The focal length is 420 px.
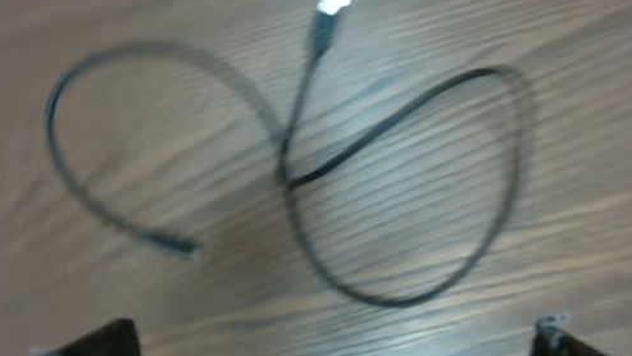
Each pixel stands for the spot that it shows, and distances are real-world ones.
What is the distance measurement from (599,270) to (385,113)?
184 mm

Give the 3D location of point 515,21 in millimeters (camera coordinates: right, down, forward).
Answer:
(133, -104, 272)

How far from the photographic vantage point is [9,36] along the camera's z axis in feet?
0.910

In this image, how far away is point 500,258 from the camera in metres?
0.274

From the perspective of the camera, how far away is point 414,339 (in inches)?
10.83

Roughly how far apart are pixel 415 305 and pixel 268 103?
0.167m

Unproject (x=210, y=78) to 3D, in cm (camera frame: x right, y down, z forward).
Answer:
(-6.7, -6.4, 27.6)

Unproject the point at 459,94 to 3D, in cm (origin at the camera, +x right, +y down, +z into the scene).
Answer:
(9.5, -5.5, 27.3)

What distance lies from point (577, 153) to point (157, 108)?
0.281 m

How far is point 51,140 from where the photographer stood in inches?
10.92

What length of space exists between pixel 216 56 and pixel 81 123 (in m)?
0.097

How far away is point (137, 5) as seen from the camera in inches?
10.86

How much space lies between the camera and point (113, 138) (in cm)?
27.7

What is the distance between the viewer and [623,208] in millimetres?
272

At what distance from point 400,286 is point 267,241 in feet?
0.309

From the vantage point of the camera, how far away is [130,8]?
0.906ft

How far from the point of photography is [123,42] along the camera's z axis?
276 mm

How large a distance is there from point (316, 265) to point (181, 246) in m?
0.089
